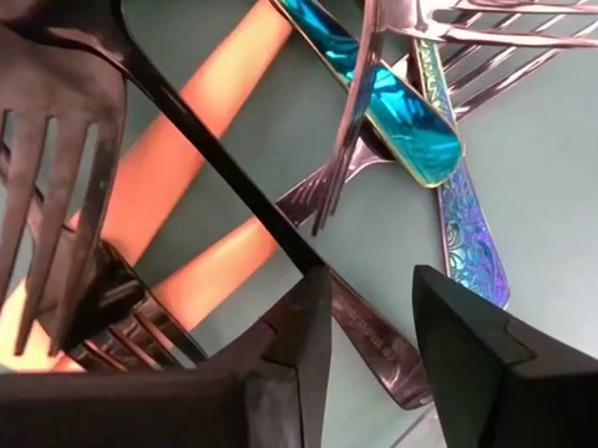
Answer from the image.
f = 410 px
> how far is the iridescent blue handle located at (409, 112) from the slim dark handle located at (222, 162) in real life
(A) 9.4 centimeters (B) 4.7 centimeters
(B)
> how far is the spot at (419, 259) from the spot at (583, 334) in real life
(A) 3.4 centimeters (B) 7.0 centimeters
(B)
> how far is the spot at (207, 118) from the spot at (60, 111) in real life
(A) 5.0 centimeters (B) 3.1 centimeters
(B)
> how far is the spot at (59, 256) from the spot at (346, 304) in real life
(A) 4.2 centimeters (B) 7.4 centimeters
(B)
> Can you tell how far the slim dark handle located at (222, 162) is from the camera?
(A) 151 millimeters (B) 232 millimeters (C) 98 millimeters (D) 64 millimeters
(C)
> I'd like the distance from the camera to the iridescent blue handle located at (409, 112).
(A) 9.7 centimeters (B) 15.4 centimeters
(A)
